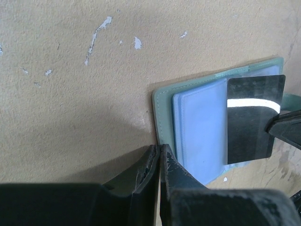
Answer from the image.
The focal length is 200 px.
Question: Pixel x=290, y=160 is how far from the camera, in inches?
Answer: 10.8in

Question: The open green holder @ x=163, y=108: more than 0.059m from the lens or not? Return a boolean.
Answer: true

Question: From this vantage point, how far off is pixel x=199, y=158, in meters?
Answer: 0.167m

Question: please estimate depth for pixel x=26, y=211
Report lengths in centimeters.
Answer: 3.2cm

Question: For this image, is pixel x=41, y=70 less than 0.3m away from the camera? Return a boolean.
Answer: true

